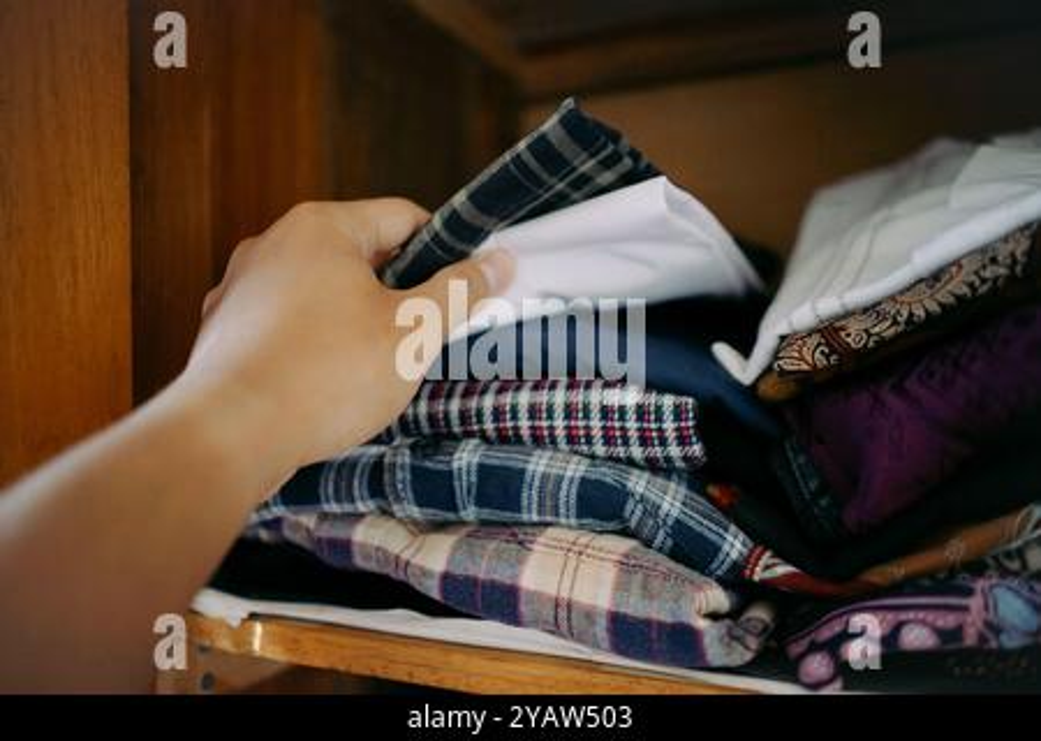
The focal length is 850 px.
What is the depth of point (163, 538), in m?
0.36
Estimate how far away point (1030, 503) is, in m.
0.39
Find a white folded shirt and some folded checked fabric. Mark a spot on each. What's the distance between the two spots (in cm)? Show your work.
White folded shirt: pixel (621, 253), depth ≈ 47.8 cm
Folded checked fabric: pixel (535, 503), depth ≈ 45.2 cm
Difference in the image plane ≈ 14.5 cm
Depth difference = 47.8 - 45.2 = 2.6 cm
Total distance = sqrt(difference in the image plane^2 + depth difference^2) = sqrt(14.5^2 + 2.6^2) = 14.7 cm
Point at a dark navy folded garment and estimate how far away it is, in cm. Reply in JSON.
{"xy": [662, 371], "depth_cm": 47.9}
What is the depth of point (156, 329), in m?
0.51
